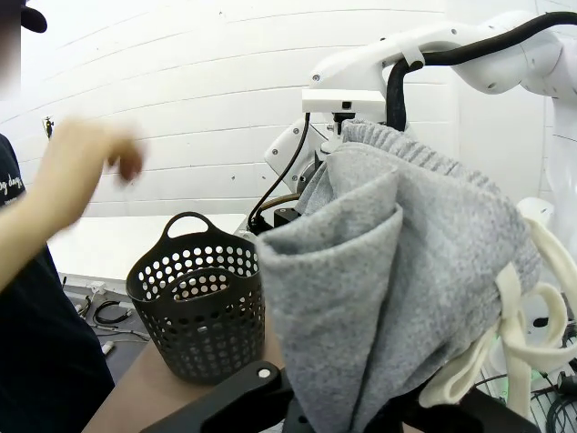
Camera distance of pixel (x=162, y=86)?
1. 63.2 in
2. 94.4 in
1.
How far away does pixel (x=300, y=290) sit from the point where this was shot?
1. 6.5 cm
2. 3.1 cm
1.
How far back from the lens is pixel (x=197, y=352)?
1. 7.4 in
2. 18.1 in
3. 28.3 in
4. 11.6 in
2.
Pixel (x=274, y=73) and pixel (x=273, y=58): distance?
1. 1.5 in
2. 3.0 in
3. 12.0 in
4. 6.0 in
2.
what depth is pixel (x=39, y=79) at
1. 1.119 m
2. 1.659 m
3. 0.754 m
2.
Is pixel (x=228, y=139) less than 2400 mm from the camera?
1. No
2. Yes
2.
